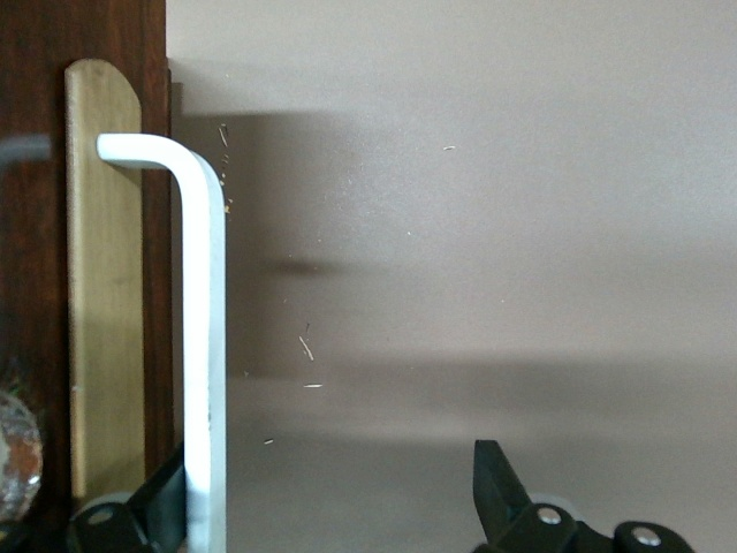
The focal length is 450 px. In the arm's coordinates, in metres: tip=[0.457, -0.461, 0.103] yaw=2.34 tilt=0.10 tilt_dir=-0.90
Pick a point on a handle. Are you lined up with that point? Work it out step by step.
Handle: at (129, 150)
Going straight down, the gripper lands at: (373, 367)
Offset right in the picture ≈ -0.055 m
Offset up in the picture ≈ 0.104 m
Picture right, in the arm's axes = (cos(yaw), sin(yaw)) = (cos(2.34), sin(2.34)) = (-0.696, 0.718)
Picture up, in the arm's axes = (-sin(yaw), cos(yaw)) = (-0.718, -0.696)
Move = offset right · picture right + offset up · picture up = -0.055 · (-0.696, 0.718) + 0.104 · (-0.718, -0.696) = (-0.036, -0.112) m
New position = tip + move = (0.457, -0.461) + (-0.036, -0.112) = (0.421, -0.573) m
Distance to move = √((-0.036)² + (-0.112)²) = 0.118 m
Lined up (within 0.02 m)? 0.118 ≥ 0.02, so no
